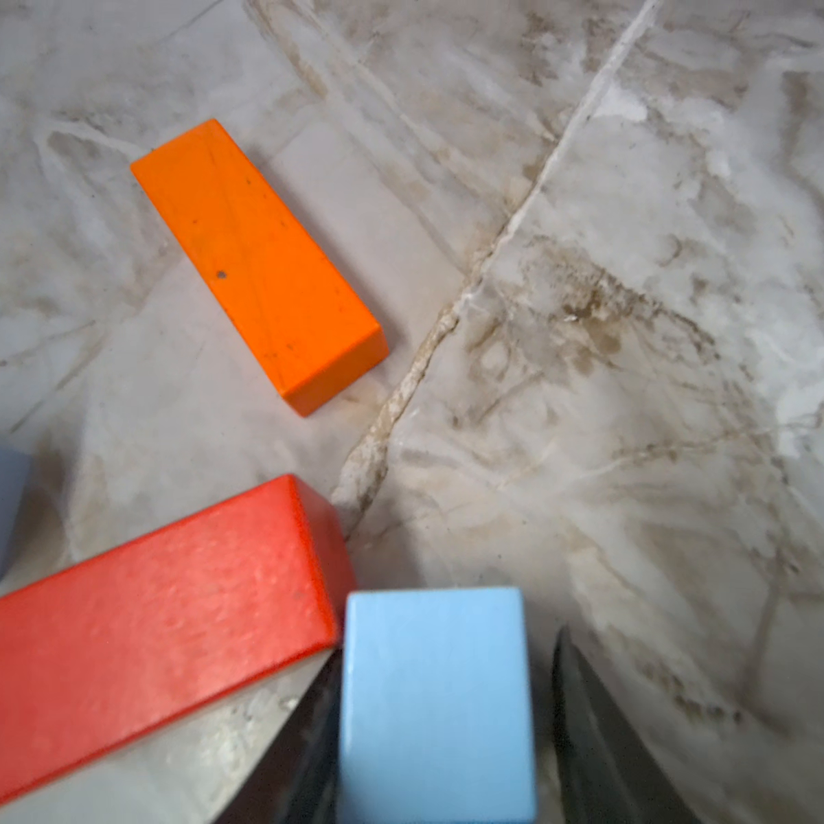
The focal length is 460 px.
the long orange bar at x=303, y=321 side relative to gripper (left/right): Left.
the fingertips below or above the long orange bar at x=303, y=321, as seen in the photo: Below.
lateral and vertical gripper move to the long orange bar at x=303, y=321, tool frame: Go 2 inches to the left and 2 inches up.
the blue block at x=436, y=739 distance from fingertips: 1 inch.
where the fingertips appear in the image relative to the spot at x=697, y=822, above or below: Above.
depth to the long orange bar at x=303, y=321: 4 inches.
